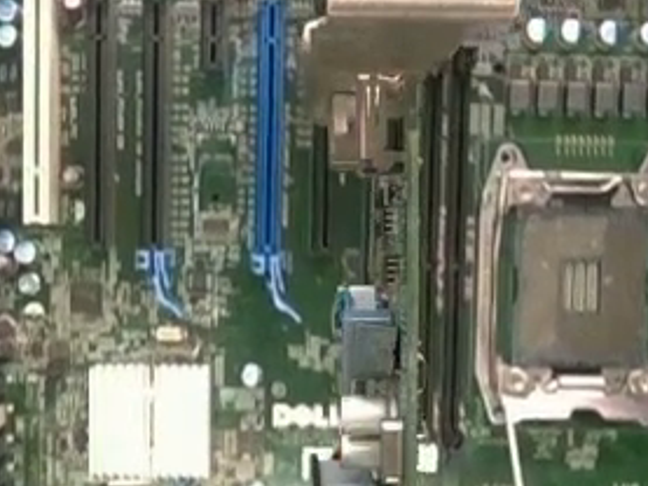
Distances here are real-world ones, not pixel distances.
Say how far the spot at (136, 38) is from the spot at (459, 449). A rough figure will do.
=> 0.19 metres
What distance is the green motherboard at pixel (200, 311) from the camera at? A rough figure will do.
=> 0.34 metres
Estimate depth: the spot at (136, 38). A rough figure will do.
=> 0.34 metres
